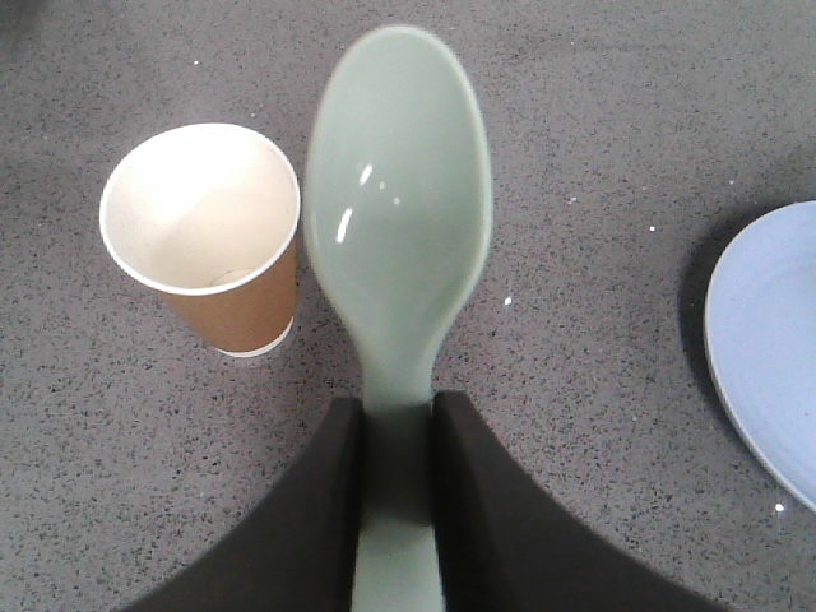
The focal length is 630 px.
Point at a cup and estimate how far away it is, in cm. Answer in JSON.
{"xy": [205, 235], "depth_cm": 34.8}
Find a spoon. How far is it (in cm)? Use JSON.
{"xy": [398, 230], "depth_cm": 14.2}
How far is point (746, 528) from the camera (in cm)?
35.5
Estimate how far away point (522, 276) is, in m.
0.415
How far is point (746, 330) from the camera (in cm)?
39.8
